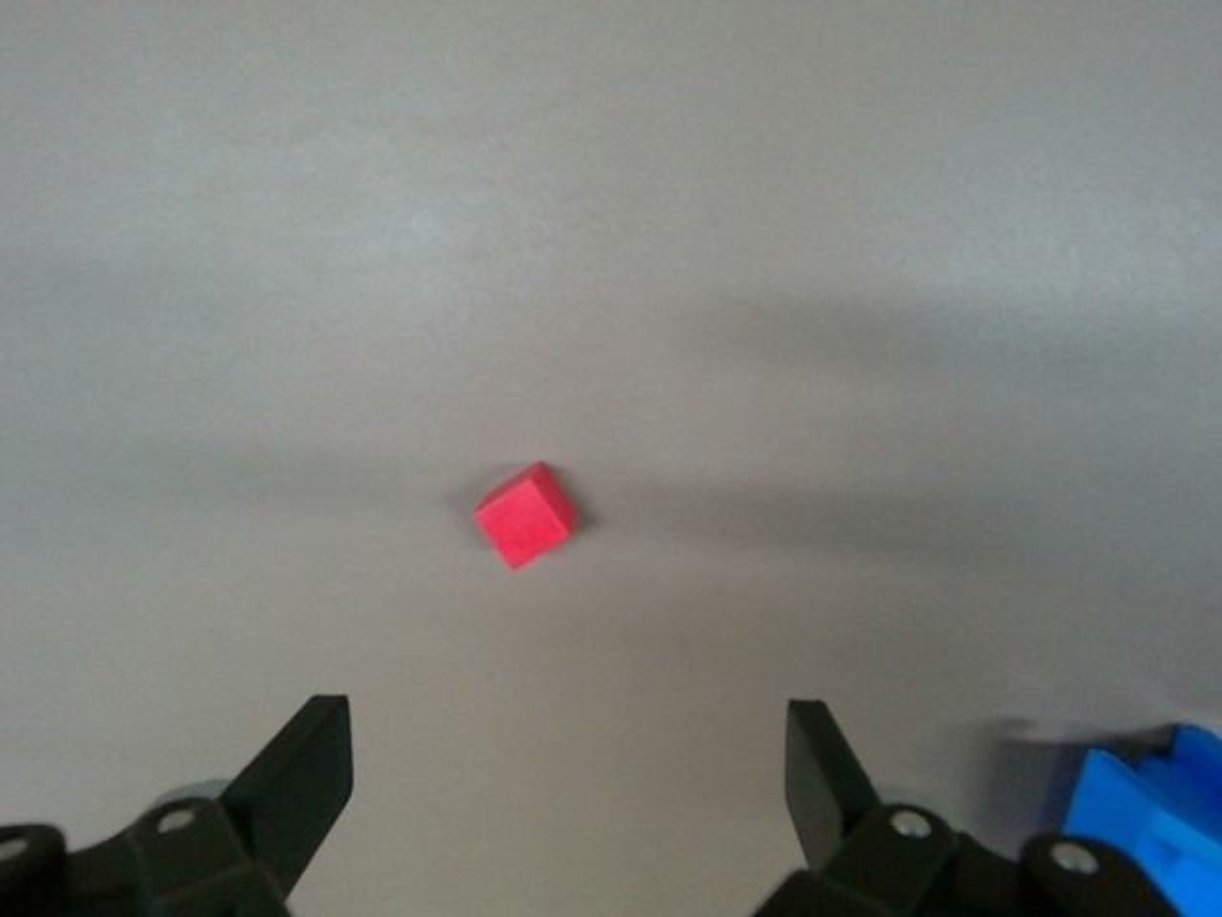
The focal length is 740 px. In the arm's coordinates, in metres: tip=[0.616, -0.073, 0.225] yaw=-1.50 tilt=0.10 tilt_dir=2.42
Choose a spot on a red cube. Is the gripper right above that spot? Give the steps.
Red cube: pixel (526, 518)
Going straight down, the gripper lands at: (628, 519)
Gap right in the picture ≈ -0.046 m
Gap up in the picture ≈ 0.008 m
Picture right, in the arm's axes = (cos(yaw), sin(yaw)) = (cos(-1.50), sin(-1.50)) = (0.071, -0.997)
Picture up, in the arm's axes = (-sin(yaw), cos(yaw)) = (0.997, 0.071)
Move = gap right × picture right + gap up × picture up = -0.046 × (0.071, -0.997) + 0.008 × (0.997, 0.071) = (0.005, 0.046) m
Goal = tip + move = (0.616, -0.073) + (0.005, 0.046) = (0.621, -0.027) m
Length of the move = √(0.005² + 0.046²) = 0.046 m
Lined up (within 0.02 m)? 0.046 ≥ 0.02, so no
